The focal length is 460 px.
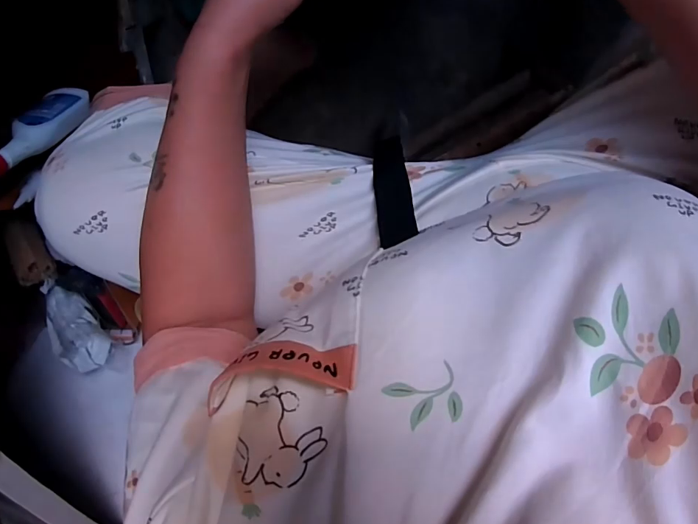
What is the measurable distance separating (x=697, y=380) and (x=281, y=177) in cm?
32.7

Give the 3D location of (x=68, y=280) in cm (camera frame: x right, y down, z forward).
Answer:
(-48.5, 2.9, 67.7)

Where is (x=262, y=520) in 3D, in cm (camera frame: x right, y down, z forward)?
(-3.9, 11.3, 17.4)

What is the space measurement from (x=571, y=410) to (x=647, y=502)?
49 mm

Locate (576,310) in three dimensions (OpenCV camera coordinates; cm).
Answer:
(9.4, 2.0, 17.2)

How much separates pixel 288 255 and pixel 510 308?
0.23 metres

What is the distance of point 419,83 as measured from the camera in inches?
27.62

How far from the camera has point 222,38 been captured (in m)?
0.25

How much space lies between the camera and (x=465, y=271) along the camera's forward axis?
21.1cm

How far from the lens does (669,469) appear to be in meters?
0.12

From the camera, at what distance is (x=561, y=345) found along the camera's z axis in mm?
170

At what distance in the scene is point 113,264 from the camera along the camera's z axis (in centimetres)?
34.0

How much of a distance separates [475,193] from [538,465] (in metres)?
0.22

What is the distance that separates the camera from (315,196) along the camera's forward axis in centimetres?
37.3

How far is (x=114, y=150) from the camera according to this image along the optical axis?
12.49 inches

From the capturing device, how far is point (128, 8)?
51.0 cm
